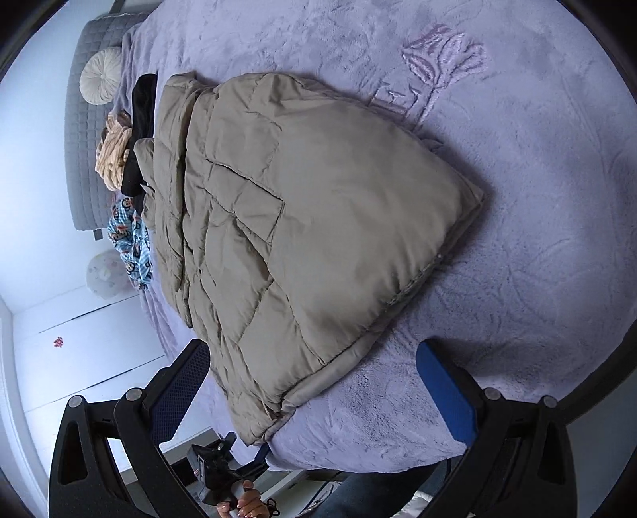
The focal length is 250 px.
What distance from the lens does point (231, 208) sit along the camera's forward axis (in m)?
0.192

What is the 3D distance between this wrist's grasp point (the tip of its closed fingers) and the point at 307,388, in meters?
0.053

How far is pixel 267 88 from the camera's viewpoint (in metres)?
0.127

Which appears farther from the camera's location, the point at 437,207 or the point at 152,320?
the point at 152,320

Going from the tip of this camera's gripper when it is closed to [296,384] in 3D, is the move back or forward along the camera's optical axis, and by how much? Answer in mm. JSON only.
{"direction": "forward", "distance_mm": 36}

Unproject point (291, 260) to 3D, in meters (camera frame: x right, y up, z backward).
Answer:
(-0.012, 0.006, -0.135)

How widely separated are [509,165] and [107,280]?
2.572 meters

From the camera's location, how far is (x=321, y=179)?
0.104 m

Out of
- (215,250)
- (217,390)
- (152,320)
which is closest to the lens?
(215,250)

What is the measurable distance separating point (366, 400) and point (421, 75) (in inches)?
7.52

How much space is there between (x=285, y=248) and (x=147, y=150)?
1.494ft

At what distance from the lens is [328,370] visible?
137 mm

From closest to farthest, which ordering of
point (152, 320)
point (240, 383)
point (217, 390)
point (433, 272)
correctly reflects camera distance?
point (433, 272) → point (240, 383) → point (217, 390) → point (152, 320)

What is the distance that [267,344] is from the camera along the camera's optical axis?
169mm

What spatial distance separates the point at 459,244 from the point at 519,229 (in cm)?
2.8

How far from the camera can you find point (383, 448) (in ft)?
0.458

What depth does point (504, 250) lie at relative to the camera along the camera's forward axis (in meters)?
0.074

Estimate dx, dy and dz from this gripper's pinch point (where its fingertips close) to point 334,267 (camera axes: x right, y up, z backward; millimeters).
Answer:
(9, 38, 22)

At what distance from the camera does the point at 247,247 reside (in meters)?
0.178

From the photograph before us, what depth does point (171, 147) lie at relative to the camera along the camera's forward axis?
256mm

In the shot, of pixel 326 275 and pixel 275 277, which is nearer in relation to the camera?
pixel 326 275

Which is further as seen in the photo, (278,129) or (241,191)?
(241,191)

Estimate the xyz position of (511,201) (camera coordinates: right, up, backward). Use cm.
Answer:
(7.7, 2.7, -6.8)

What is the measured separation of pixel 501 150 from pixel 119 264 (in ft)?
8.427

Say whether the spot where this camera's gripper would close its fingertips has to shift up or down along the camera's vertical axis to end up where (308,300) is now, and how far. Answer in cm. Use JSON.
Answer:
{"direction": "up", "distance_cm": 2.1}

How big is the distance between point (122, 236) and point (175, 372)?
110.1 cm

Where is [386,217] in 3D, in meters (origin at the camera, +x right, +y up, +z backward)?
(0.027, 0.019, -0.084)
